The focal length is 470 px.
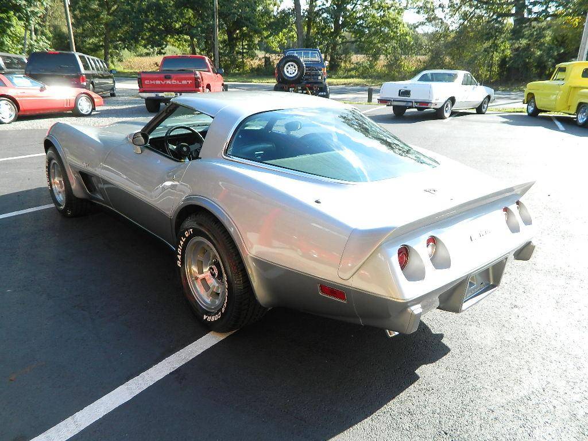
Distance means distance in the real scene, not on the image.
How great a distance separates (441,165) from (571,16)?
32.3 meters

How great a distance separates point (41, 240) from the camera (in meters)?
4.41

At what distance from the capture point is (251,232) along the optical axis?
2.59m

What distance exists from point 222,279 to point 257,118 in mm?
1123

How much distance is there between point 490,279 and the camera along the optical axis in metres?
2.73

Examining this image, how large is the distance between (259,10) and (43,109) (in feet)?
95.9

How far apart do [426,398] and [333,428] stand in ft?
1.80

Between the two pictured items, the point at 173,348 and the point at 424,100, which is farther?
the point at 424,100

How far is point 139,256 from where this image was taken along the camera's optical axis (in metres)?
4.14

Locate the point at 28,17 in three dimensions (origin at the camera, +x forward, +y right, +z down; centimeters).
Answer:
(2381, -1331, -1020)

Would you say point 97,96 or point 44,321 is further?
point 97,96

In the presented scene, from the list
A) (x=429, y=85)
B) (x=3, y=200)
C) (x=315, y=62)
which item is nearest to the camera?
(x=3, y=200)

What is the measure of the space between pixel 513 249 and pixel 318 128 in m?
1.48

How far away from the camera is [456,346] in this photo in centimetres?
290

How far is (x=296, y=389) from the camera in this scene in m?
2.50

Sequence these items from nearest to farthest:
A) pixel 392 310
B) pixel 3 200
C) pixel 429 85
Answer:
1. pixel 392 310
2. pixel 3 200
3. pixel 429 85

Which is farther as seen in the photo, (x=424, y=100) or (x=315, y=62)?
(x=315, y=62)

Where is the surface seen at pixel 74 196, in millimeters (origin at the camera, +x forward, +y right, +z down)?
(4684, -2164, -241)

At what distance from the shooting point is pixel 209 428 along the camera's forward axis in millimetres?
2223

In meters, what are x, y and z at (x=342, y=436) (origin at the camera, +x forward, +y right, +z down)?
(2.19, 0.22, 1.00)

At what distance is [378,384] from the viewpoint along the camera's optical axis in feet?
8.36

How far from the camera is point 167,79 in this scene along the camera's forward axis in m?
13.1

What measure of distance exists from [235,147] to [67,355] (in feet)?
5.26
